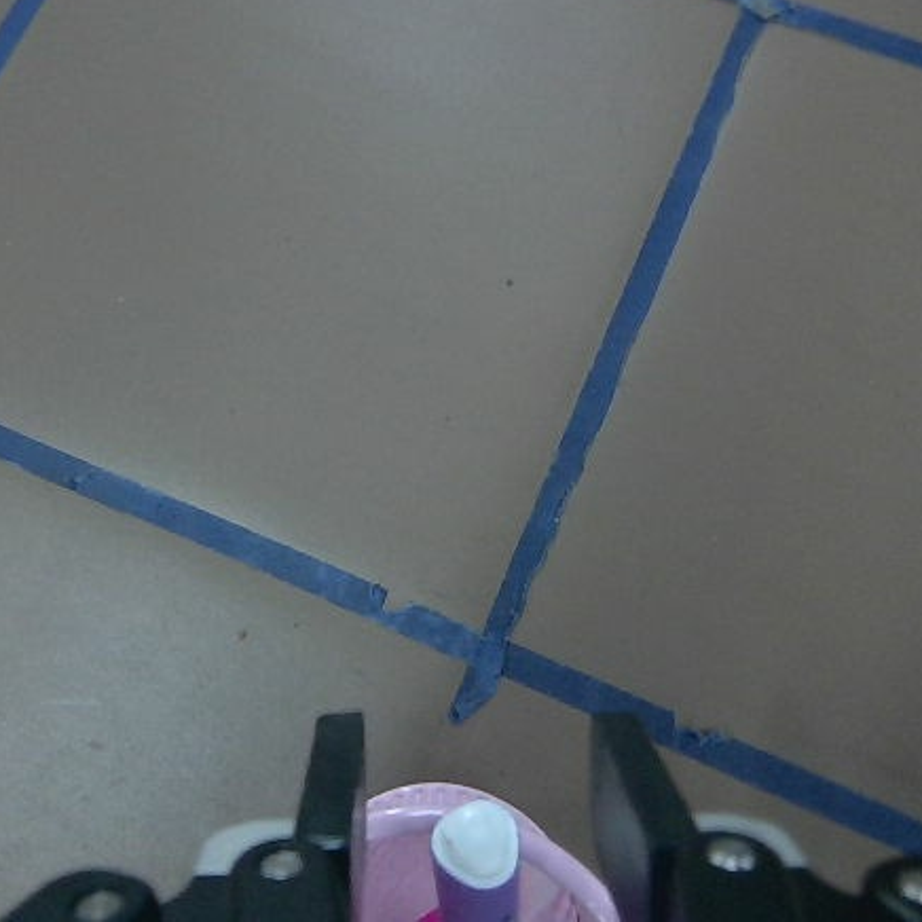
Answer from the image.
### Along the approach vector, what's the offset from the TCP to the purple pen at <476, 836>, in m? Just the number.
0.008

